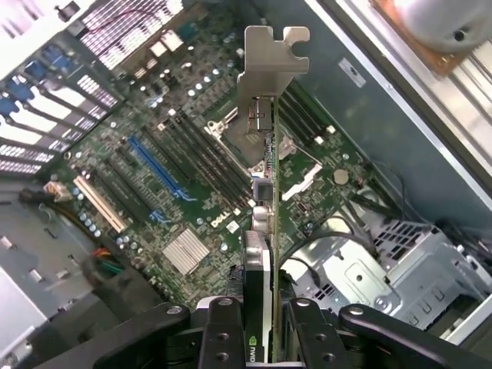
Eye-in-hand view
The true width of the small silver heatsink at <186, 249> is 0.04 m.
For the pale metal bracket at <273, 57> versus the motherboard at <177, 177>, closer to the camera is the pale metal bracket.
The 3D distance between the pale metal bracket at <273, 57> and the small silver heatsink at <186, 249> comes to 0.30 m.
